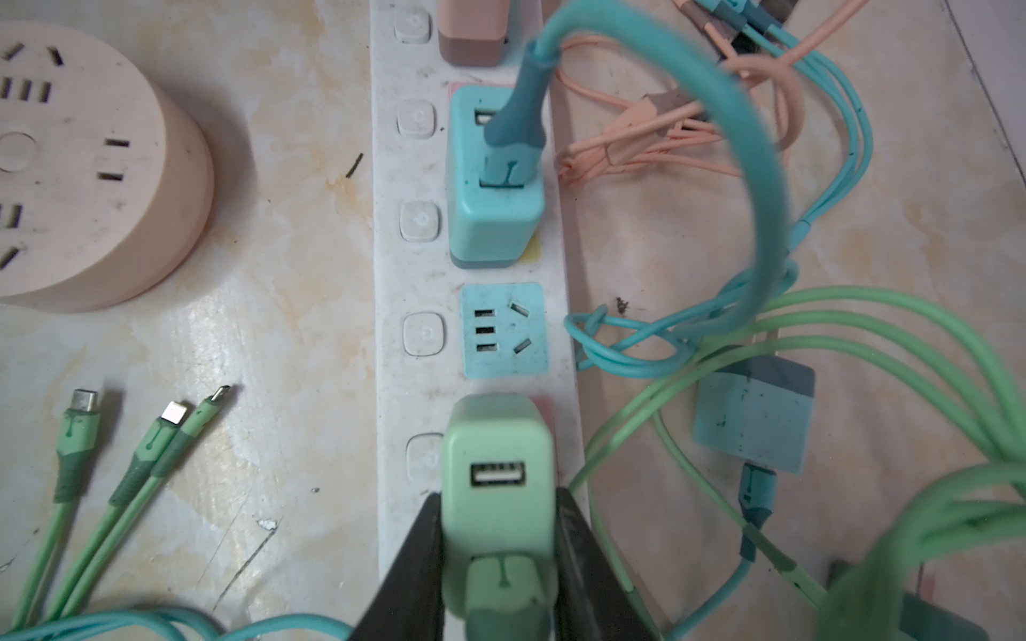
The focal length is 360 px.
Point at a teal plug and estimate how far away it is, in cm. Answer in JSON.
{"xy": [493, 222], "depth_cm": 10.1}
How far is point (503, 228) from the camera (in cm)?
10.5
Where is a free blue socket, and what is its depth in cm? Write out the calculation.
Location: (503, 330)
Edge pixels: (462, 332), (545, 328)
Apparent size = sqrt((545 - 462)**2 + (332 - 328)**2) = 83 px
Actual size ~ 3.3 cm
Distance = focal length * actual size / apparent size = 360 * 3.3 / 83 = 14.3 cm
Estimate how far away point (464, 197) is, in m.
0.10
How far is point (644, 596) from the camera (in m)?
0.16
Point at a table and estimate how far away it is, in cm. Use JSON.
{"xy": [278, 278], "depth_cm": 16.1}
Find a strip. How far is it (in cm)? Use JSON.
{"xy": [389, 249], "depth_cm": 14.0}
